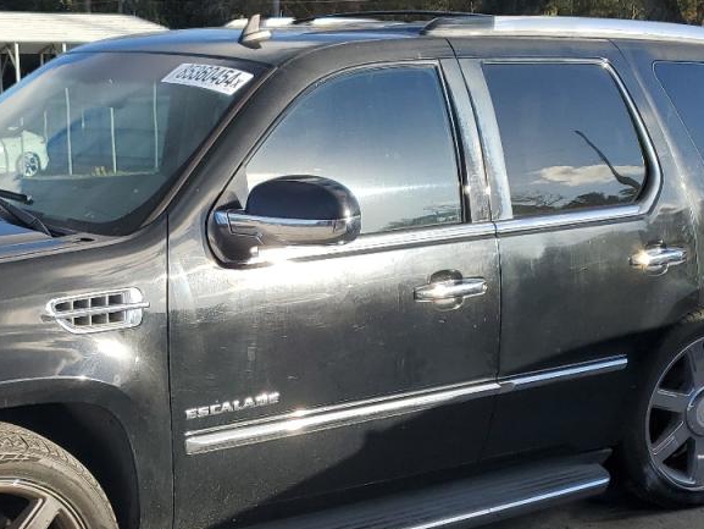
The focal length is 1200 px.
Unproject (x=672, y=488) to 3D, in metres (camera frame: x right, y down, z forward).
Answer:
(1.27, 0.89, 4.94)

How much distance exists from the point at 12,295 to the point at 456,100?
176 centimetres

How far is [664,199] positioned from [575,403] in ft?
2.78

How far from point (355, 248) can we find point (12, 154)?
1286mm

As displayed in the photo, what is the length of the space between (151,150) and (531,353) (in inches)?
59.0

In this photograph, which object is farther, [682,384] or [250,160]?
[682,384]

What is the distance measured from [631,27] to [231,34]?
1.69 m

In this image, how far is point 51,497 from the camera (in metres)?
3.07

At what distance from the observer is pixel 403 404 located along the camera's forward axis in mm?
3899

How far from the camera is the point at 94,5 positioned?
6417 centimetres

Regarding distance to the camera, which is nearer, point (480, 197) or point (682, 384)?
point (480, 197)

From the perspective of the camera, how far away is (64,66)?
4.53 metres

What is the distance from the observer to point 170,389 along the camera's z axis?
334 centimetres

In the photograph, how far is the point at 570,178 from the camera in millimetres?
4451

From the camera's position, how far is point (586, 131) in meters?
4.57

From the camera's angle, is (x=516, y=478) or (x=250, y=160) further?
(x=516, y=478)

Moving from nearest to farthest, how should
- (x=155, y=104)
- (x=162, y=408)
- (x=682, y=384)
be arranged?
(x=162, y=408) < (x=155, y=104) < (x=682, y=384)

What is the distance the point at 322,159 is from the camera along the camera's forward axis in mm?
3790

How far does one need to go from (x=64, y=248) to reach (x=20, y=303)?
0.83ft

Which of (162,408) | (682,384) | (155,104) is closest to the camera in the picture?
(162,408)

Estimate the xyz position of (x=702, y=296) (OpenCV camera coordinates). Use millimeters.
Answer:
(1322, 130, 4821)

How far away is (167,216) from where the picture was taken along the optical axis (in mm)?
3422

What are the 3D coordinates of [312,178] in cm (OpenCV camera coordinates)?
(-12, -25, 356)
